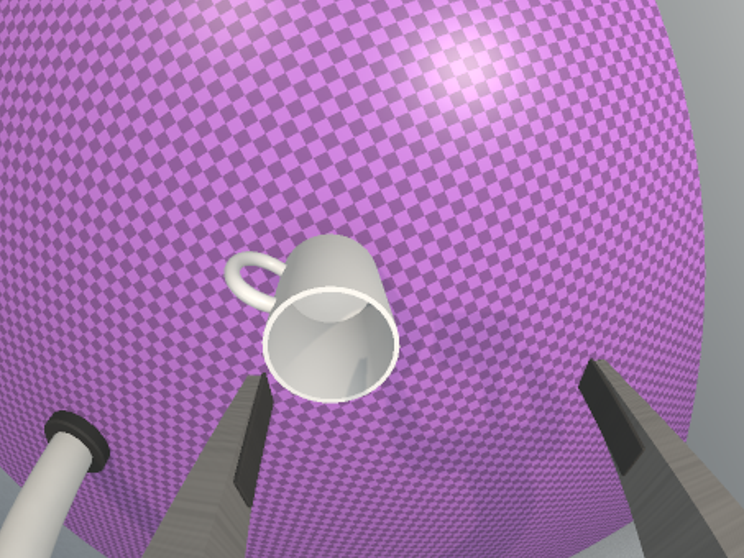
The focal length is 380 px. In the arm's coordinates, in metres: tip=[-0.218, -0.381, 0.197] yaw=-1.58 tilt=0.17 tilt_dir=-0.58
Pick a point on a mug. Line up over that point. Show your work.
Mug: pixel (322, 325)
Going straight down, the gripper lands at: (373, 230)
Offset right in the picture ≈ -0.043 m
Offset up in the picture ≈ -0.073 m
Picture right, in the arm's axes = (cos(yaw), sin(yaw)) = (cos(-1.58), sin(-1.58)) = (-0.009, -1.000)
Picture up, in the arm's axes = (-sin(yaw), cos(yaw)) = (1.000, -0.009)
Move = offset right × picture right + offset up × picture up = -0.043 × (-0.009, -1.000) + (-0.073) × (1.000, -0.009) = (-0.073, 0.044) m
New position = tip + move = (-0.218, -0.381) + (-0.073, 0.044) = (-0.291, -0.337) m
Distance to move = √((-0.073)² + 0.044²) = 0.085 m
Lined up before moving (within 0.02 m)? 0.085 ≥ 0.02, so no
